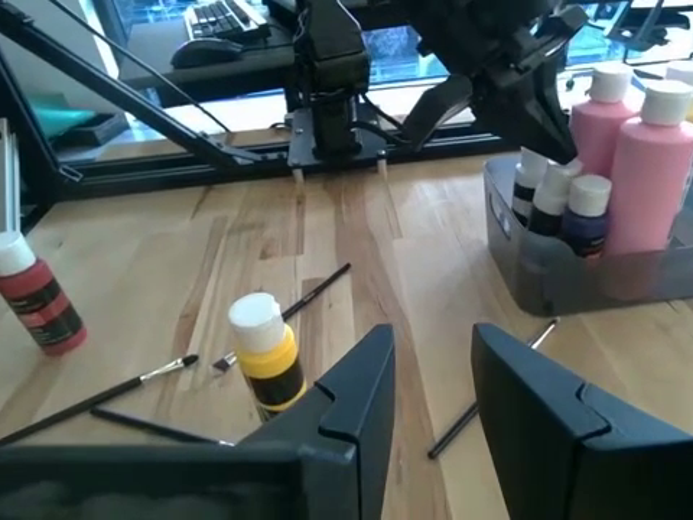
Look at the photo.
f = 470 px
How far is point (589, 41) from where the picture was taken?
Point (589, 41) sits about 295.7 cm away.

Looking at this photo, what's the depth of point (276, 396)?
About 27.8 cm.

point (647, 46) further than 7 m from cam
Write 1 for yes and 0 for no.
0

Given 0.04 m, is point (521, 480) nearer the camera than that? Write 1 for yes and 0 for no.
0

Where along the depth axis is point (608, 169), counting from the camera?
34.5 cm, roughly.

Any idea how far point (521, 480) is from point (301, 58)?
I get 53.6 cm.

